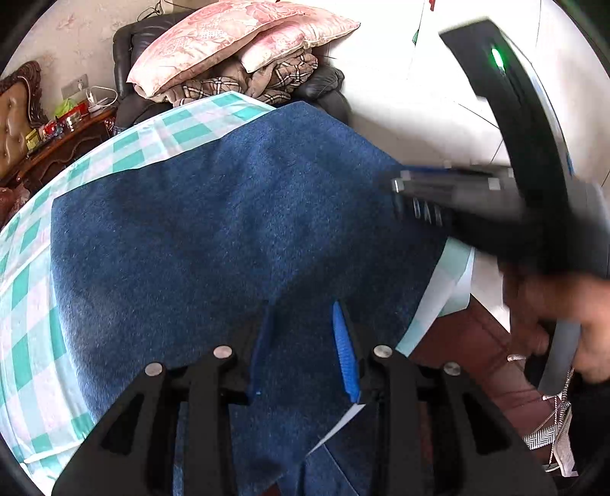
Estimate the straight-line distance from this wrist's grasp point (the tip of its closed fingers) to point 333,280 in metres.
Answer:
0.03

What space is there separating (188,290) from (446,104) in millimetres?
878

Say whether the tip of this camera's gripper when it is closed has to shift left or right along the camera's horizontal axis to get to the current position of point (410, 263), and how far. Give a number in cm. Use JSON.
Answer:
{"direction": "right", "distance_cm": 7.1}

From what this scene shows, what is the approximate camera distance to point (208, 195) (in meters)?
0.17

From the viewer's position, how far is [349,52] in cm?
69.7

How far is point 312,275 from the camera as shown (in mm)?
135

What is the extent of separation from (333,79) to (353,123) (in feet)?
0.74

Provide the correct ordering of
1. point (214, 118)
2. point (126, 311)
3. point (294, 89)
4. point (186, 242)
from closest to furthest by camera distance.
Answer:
1. point (126, 311)
2. point (186, 242)
3. point (214, 118)
4. point (294, 89)

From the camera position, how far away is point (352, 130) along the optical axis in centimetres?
22.2

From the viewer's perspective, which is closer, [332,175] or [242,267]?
[242,267]

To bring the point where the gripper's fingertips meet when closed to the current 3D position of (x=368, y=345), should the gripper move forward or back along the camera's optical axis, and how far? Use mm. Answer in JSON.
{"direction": "back", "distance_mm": 45}

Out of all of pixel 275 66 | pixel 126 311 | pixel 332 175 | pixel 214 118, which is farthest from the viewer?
pixel 275 66

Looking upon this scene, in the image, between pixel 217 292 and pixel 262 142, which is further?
pixel 262 142

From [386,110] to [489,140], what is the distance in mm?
418

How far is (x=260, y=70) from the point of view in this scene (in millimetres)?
600

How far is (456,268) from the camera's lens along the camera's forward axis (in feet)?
0.59

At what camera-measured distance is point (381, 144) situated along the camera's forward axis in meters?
0.88

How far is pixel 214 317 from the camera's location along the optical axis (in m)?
0.11

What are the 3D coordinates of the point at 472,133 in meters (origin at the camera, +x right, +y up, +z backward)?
(0.560, 0.393, -0.558)

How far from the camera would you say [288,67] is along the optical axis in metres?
0.63

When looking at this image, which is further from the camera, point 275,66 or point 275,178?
point 275,66

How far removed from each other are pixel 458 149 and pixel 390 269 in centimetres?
78.1

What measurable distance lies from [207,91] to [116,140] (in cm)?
36.0

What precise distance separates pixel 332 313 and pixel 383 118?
931 mm

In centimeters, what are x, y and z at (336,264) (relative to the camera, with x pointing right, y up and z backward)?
(1.9, -0.8, -14.0)

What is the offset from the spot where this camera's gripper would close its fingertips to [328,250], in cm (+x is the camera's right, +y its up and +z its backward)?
(1.6, 3.6, -1.6)

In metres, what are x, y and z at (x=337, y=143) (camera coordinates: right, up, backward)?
(0.032, 0.104, -0.208)
